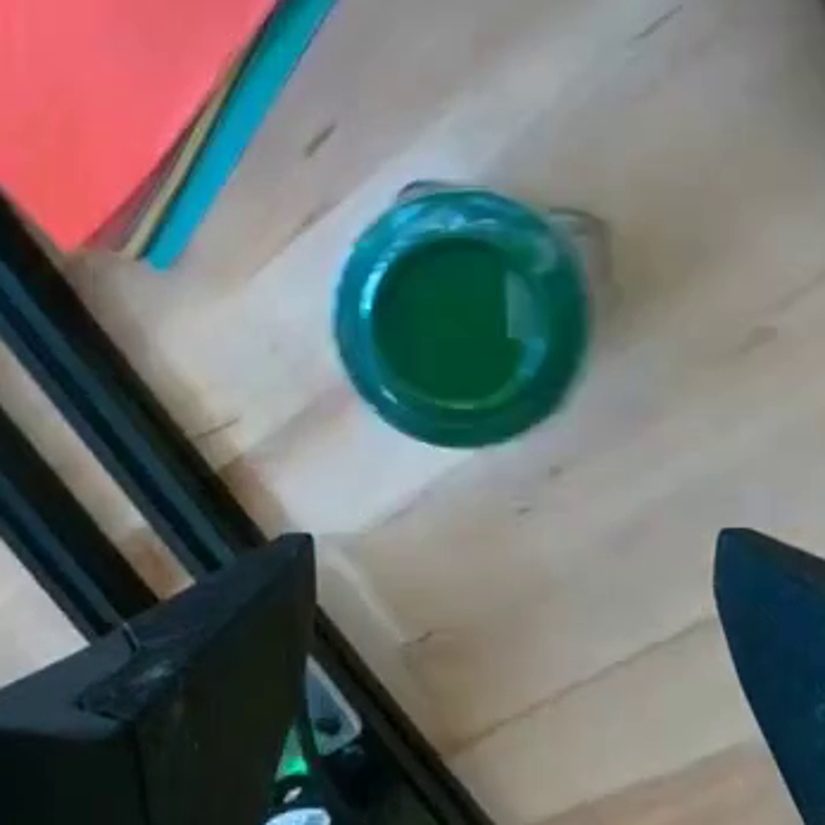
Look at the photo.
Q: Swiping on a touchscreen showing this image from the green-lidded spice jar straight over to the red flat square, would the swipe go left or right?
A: left
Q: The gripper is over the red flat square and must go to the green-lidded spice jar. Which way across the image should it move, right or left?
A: right
